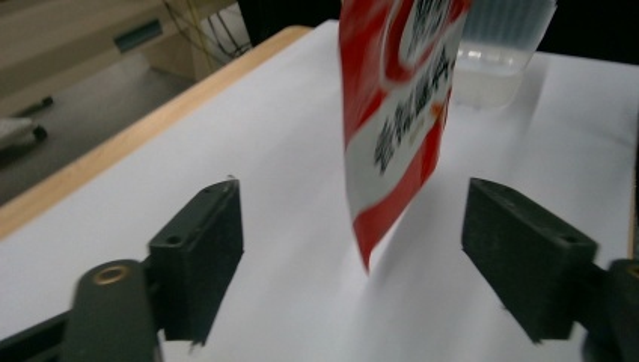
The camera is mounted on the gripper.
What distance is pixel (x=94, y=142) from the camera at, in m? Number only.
1.458

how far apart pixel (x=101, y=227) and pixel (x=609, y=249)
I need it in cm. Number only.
45.7

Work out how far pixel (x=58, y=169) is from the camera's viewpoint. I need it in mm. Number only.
1351

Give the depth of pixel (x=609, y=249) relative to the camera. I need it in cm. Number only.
25.9

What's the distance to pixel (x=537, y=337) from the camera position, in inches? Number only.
2.9

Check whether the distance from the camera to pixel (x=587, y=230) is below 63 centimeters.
Yes

